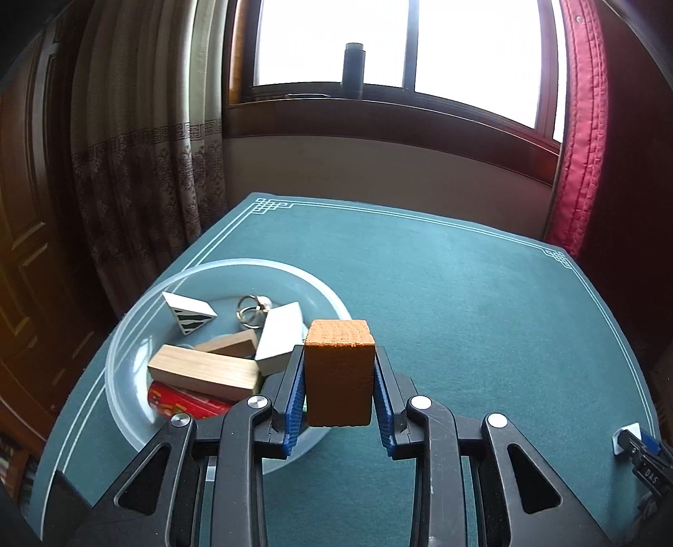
> From this vantage point, how far off is the point at column 343, row 322?
(A) 26 cm
(B) 12 cm
(C) 6 cm
(D) 55 cm
(B)
> is the point at column 454, row 249 closer than 52 cm to the camera
(A) No
(B) Yes
(B)
> Find the real distance, not the image one, between the point at column 454, row 249 and the point at column 179, row 400.
(A) 42 cm
(B) 29 cm
(A)
> What margin of depth does the point at column 175, row 141 have over the point at column 533, row 272?
(A) 28 cm
(B) 18 cm
(B)
> I'd like the distance from the camera to the point at column 417, row 81.
(A) 59 cm
(B) 124 cm
(A)
> Measure how far the point at column 175, row 141 and the point at column 533, row 272 are from each other.
(A) 149 cm
(B) 55 cm
(C) 91 cm
(C)
